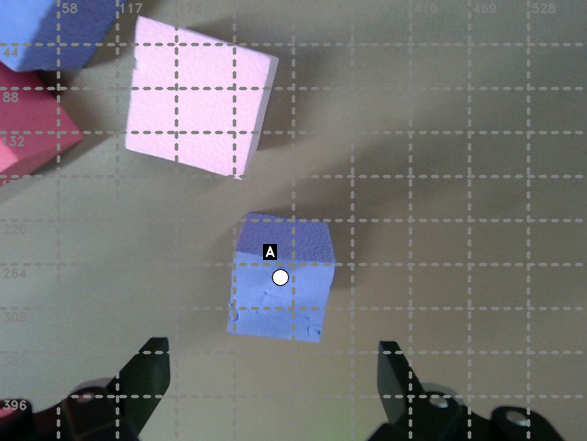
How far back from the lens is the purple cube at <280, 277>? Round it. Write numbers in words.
eight inches
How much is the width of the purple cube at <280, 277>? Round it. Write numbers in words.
two inches
